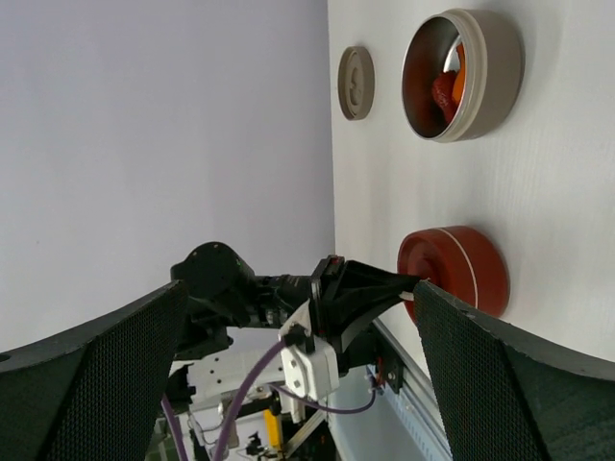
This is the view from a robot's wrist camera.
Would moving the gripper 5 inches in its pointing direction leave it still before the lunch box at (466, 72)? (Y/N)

Y

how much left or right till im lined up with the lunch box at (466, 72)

right by 5.2 inches

